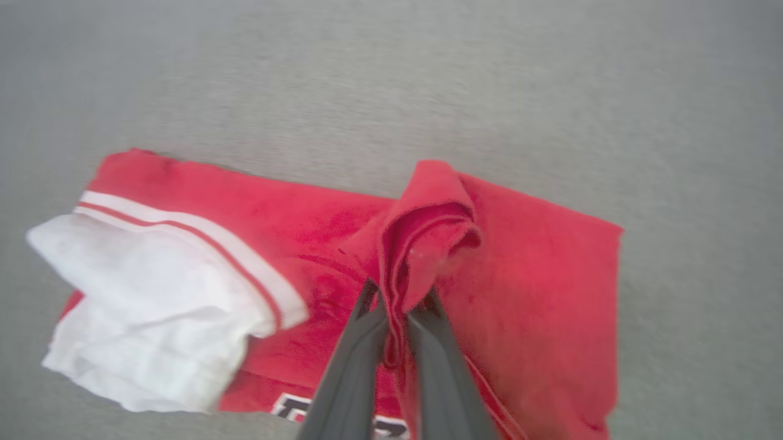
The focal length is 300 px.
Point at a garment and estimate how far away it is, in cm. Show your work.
Position in the image: (289, 240)
Edge pixels: (74, 285), (615, 305)
Apparent size = √((615 − 74)² + (305 − 285)²) = 541 px
Actual size ≈ 29.9 cm
Depth = focal length × actual size ÷ apparent size = 300 × 29.9 ÷ 541 = 16.6 cm
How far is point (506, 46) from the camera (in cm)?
22.7
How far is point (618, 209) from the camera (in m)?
0.176
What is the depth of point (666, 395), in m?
0.145
